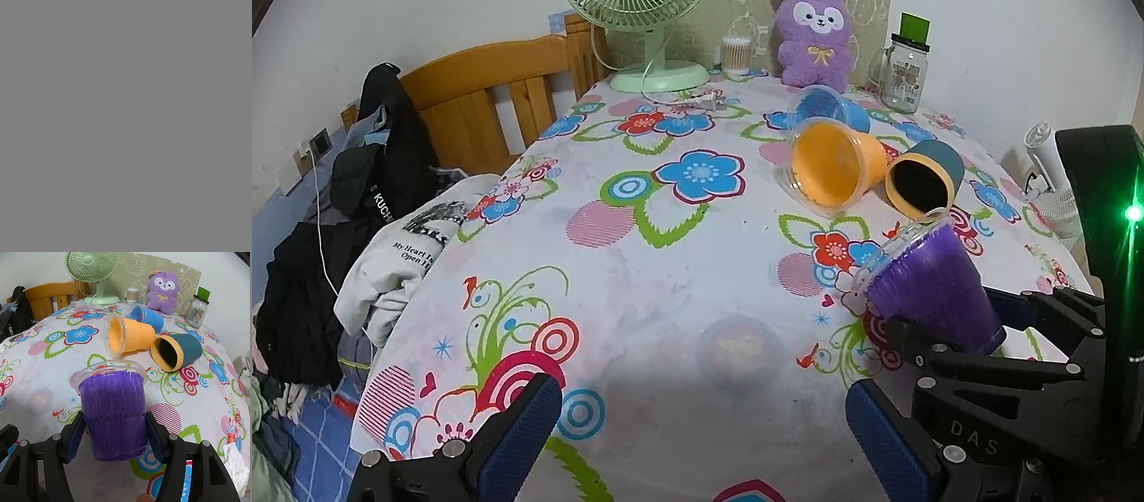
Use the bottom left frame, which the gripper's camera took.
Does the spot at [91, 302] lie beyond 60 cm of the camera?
no

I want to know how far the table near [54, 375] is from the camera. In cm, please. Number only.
17.1

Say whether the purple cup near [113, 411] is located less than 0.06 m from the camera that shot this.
no

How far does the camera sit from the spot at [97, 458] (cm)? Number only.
7.9

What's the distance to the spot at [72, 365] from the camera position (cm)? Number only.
18.9

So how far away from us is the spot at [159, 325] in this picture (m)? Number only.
0.268

